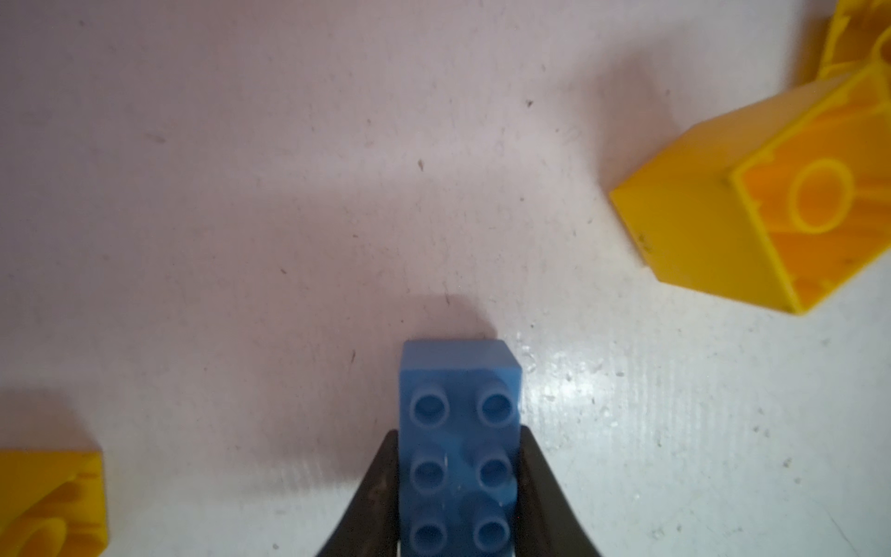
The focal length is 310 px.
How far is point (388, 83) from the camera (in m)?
0.087
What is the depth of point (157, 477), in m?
0.098
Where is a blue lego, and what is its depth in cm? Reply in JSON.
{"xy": [459, 378], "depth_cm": 7.9}
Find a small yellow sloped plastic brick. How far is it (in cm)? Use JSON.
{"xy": [725, 190], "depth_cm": 5.9}
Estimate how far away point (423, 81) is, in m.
0.087
